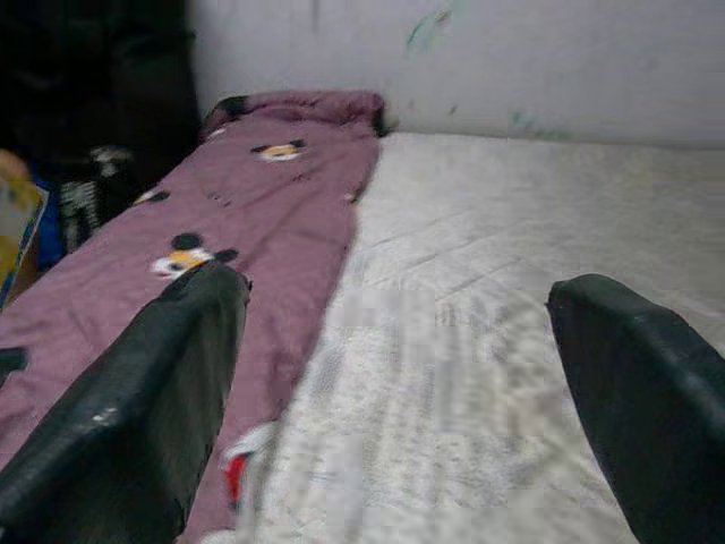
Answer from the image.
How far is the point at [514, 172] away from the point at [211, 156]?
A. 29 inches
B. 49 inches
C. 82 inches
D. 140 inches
A. 29 inches
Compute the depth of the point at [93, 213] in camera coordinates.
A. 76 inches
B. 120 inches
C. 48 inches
C. 48 inches
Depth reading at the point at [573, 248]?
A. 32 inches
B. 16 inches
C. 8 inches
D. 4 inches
A. 32 inches
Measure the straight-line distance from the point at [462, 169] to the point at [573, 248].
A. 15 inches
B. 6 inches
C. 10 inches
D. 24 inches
A. 15 inches
